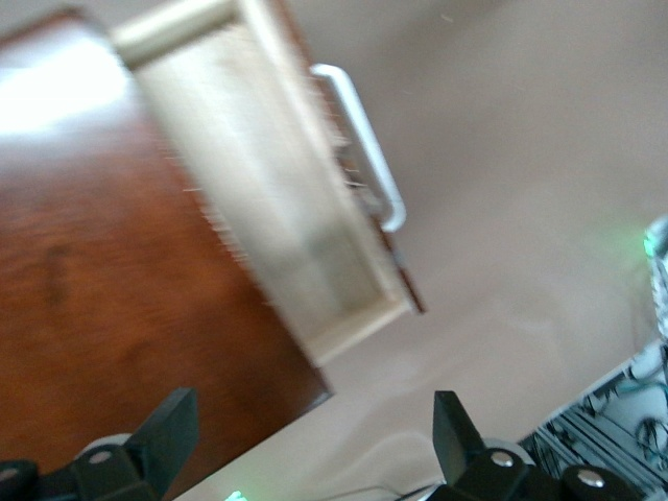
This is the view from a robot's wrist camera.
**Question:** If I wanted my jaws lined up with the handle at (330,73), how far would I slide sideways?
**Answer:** 0.4 cm right.

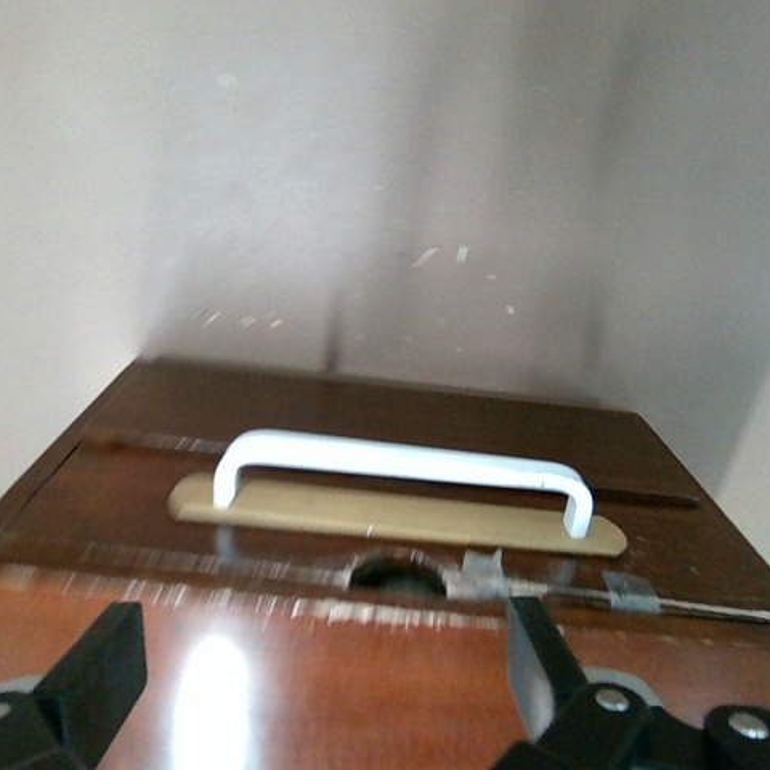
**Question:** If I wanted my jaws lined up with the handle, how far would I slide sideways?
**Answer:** 3.3 cm left.

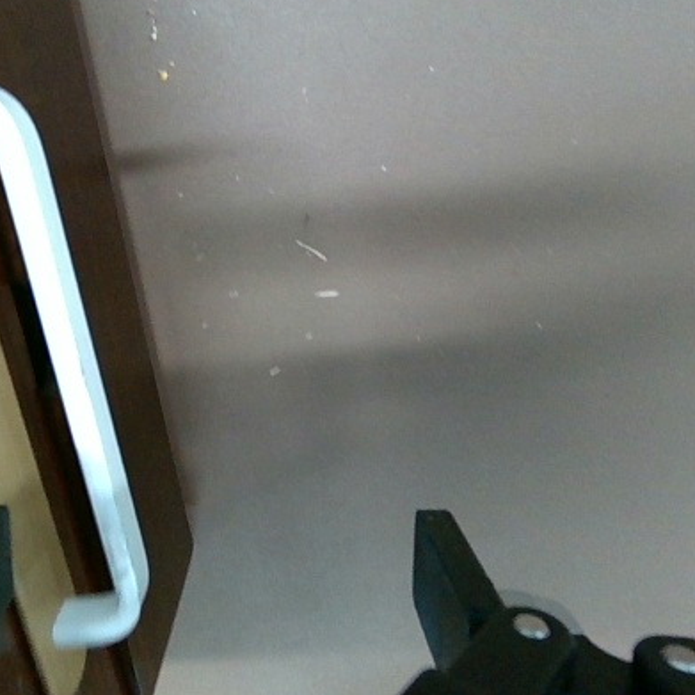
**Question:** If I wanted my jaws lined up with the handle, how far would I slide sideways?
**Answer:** 3.3 cm left.

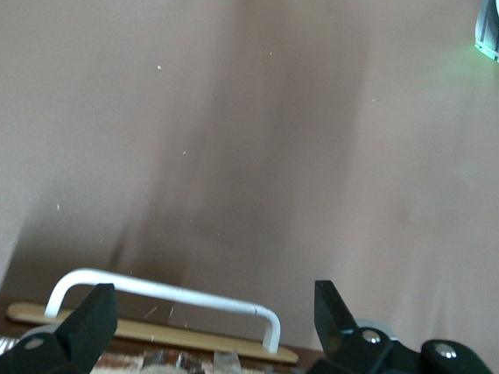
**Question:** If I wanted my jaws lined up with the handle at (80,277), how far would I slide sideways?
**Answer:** 9.5 cm left.

